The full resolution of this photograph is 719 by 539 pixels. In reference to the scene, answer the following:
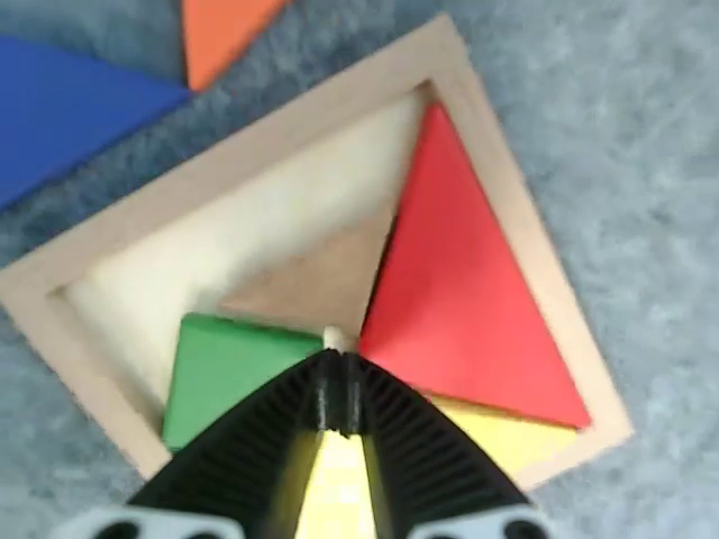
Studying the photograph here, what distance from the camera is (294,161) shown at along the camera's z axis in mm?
121

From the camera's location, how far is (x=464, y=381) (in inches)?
5.22

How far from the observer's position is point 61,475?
0.444ft

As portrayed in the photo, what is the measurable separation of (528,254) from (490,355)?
28 millimetres

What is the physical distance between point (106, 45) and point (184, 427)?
0.300 ft

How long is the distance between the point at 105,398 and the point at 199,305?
32mm

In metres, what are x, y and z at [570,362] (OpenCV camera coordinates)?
(0.053, 0.025, 0.136)

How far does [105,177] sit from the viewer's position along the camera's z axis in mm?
120

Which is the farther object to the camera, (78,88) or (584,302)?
(584,302)

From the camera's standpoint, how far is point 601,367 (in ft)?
0.45

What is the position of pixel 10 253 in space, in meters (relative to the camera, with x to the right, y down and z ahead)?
(-0.087, -0.004, 0.122)

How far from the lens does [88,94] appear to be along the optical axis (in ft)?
0.35

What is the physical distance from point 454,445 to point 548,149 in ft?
0.26

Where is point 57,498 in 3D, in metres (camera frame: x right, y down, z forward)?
(-0.085, 0.062, 0.137)

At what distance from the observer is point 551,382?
13.5cm

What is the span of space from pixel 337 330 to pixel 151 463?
2.34 inches

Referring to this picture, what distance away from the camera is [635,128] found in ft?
0.42

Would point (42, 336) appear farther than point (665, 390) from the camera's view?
No

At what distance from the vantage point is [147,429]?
0.13 metres

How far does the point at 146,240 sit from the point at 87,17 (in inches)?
1.98
